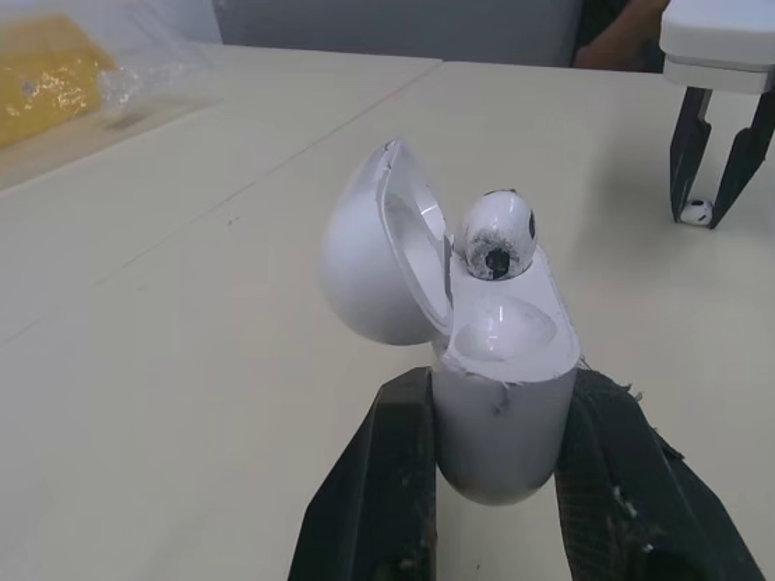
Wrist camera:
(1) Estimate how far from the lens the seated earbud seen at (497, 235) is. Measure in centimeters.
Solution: 8.1 centimeters, roughly.
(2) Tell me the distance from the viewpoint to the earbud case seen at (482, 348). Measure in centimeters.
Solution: Close to 7.3 centimeters.
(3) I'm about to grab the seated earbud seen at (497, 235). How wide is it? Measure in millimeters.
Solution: It measures about 12 millimeters.
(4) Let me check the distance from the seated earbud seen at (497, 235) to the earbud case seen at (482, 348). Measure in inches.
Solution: Close to 0.7 inches.
